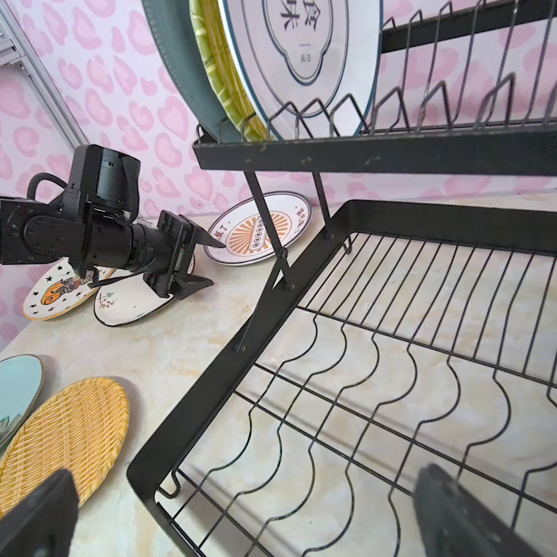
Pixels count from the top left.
The gap between the jaw tips and the white plate at (301, 28) is about 11 inches.
Straight-line range from the fingertips to the yellow woven plate at (72, 435): 17 inches.
